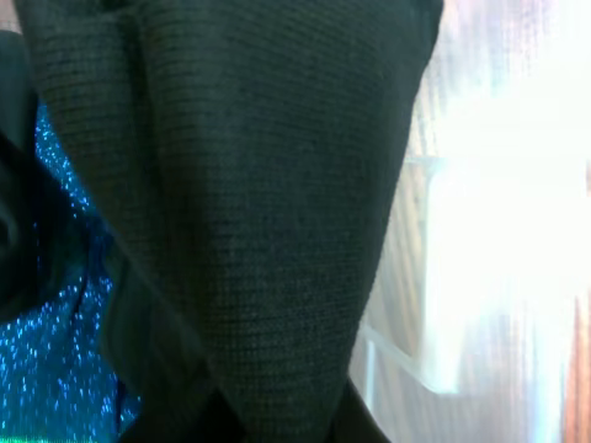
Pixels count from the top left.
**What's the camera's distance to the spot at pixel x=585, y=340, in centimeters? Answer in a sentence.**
The spot at pixel x=585, y=340 has a depth from the camera of 26.1 centimeters.

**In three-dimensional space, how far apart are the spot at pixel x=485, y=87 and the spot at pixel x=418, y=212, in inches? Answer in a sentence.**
A string stretched from the spot at pixel x=485, y=87 to the spot at pixel x=418, y=212 would measure 3.3 inches.

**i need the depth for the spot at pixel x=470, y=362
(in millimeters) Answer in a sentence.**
In camera coordinates, the spot at pixel x=470, y=362 has a depth of 256 millimeters.

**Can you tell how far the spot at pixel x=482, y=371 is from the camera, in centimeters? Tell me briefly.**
The spot at pixel x=482, y=371 sits 25.7 centimeters from the camera.

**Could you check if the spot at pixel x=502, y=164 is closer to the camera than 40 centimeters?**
yes

